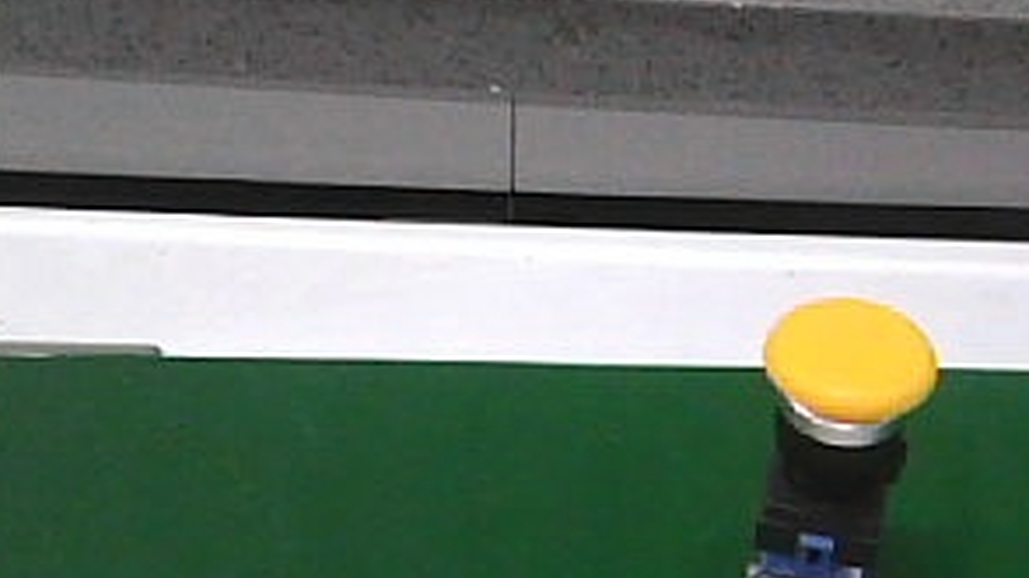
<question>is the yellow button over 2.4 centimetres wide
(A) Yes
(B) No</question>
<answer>A</answer>
